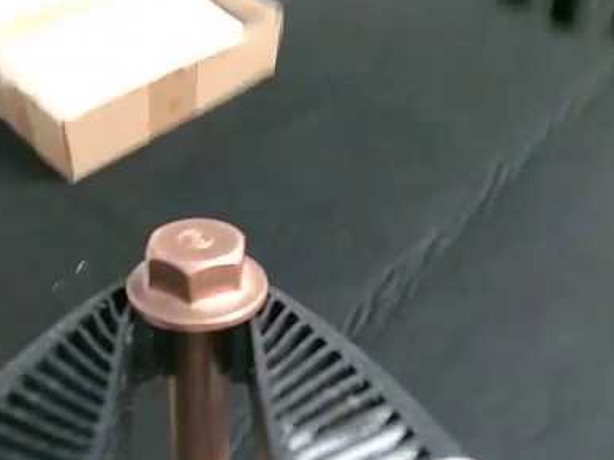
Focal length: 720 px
camera depth of the point at <532, 204>: 48.7 cm
greater camera distance (the point at <435, 392>, the copper hex-headed bolt at pixel <197, 277>): the point at <435, 392>
distance the copper hex-headed bolt at pixel <197, 277> to the point at <355, 391>: 2.9 cm
the point at <355, 391> compared to the point at <371, 217>, nearer: the point at <355, 391>
depth at the point at <288, 373>: 10.0 cm
dist the point at <371, 217> to the point at <435, 392>: 11.8 cm
